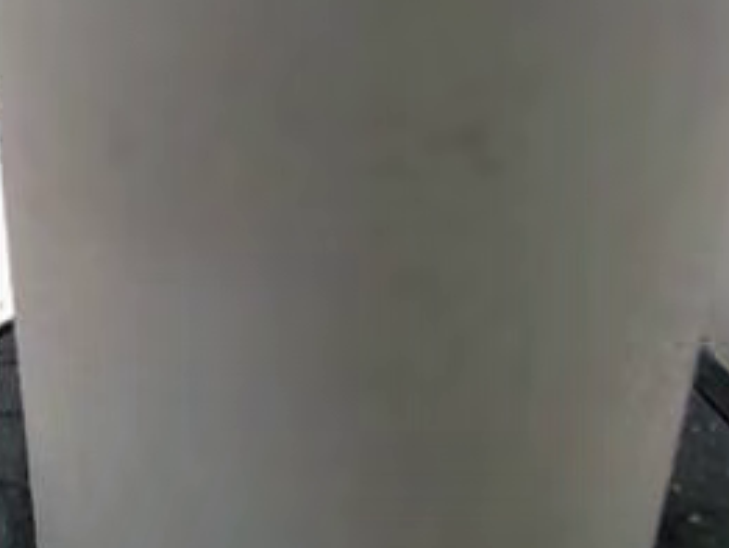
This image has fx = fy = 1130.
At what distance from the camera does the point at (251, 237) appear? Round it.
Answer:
5 cm
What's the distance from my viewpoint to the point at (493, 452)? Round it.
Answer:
5 cm
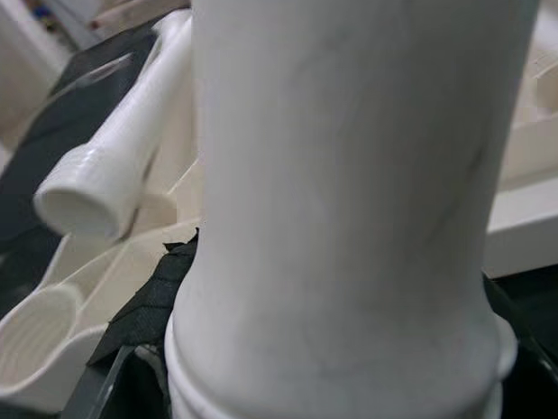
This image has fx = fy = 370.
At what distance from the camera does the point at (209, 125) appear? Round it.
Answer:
6 cm
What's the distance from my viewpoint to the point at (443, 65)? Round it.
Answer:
5 cm
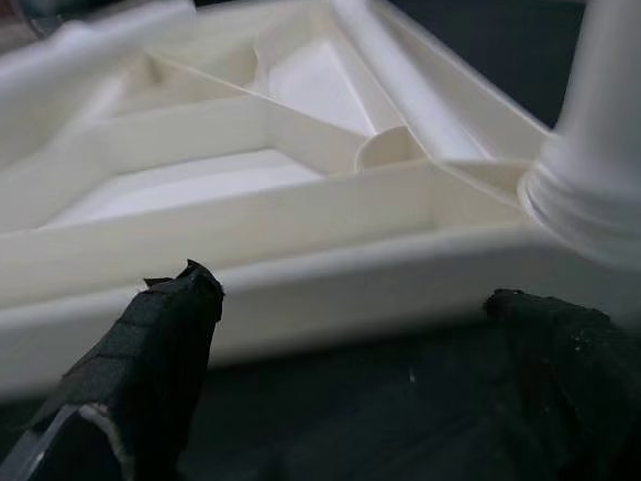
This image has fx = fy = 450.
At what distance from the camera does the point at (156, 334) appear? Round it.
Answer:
7 cm
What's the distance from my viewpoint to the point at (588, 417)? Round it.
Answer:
7 cm
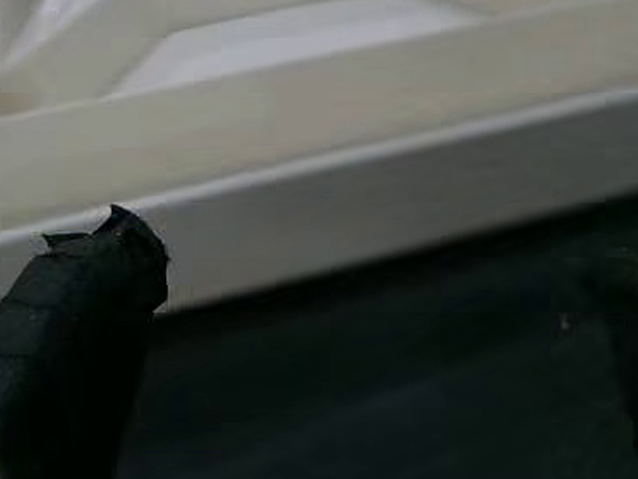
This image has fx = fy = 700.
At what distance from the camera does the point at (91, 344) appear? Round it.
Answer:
8 cm
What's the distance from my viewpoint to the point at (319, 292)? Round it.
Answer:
17 cm
